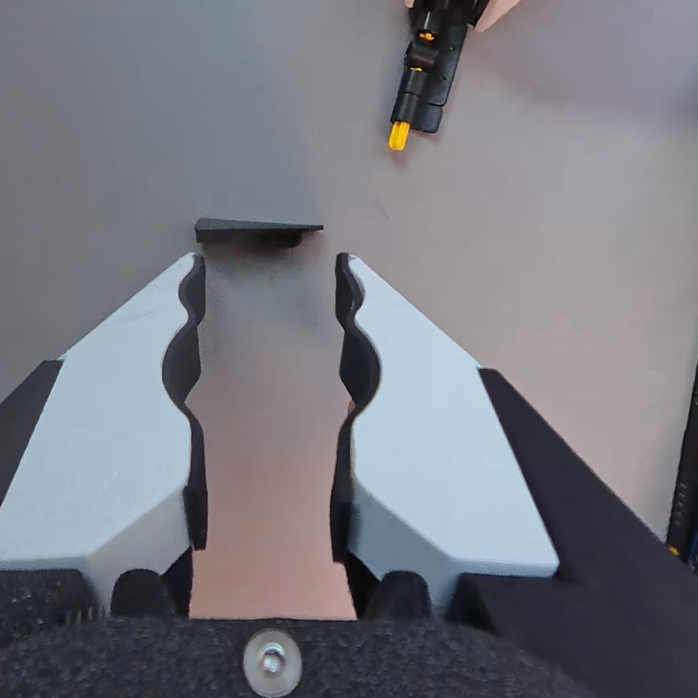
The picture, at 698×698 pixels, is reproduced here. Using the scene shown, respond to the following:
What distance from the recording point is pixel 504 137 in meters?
0.161

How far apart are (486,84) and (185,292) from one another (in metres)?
0.113

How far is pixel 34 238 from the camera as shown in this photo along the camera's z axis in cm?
14.6

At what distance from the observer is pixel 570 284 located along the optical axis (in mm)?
177

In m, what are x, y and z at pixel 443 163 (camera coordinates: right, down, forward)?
(0.029, -0.059, 0.161)

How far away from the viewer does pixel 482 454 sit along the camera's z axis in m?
0.081

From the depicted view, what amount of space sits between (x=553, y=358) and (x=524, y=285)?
1.06 inches

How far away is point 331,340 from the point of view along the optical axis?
0.556ft

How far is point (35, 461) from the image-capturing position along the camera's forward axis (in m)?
0.070

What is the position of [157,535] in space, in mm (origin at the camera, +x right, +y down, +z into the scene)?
(-26, 25, 68)

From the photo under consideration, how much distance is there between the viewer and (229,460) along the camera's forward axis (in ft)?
0.574

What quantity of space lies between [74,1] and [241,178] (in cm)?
7.1

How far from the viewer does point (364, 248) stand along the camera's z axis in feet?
0.537

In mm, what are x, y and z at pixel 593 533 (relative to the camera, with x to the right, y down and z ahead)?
(31, 23, 73)

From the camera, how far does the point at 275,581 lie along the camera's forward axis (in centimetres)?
18.9
